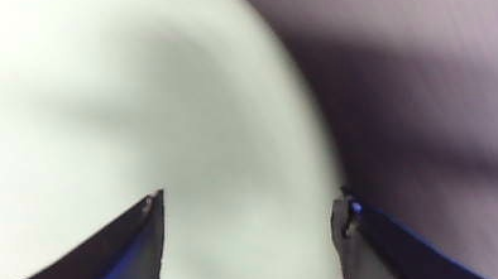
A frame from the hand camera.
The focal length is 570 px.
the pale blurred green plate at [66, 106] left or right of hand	Left
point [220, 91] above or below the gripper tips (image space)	Above
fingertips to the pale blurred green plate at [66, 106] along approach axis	9 centimeters
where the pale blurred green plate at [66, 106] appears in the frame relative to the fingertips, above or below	Above
